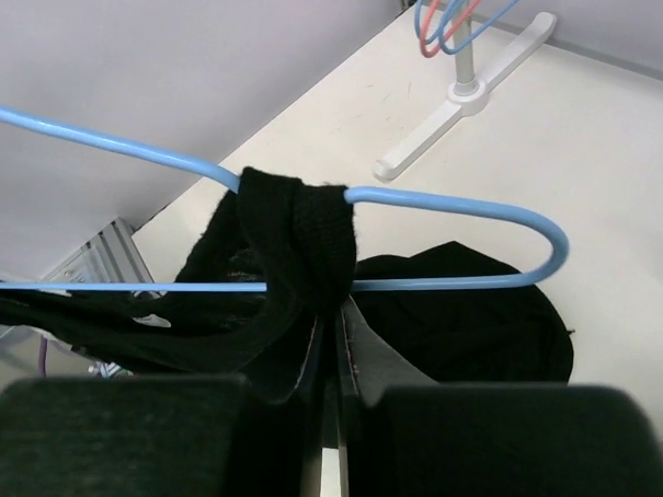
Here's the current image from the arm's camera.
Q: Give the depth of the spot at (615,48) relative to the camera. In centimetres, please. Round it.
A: 61 centimetres
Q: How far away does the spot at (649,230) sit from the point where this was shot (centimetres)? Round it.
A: 47 centimetres
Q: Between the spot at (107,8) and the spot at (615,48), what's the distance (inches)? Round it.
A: 29 inches
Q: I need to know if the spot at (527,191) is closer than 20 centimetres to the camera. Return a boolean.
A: false
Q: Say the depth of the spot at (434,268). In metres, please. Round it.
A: 0.52 metres
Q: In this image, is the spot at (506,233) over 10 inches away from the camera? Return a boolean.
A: true
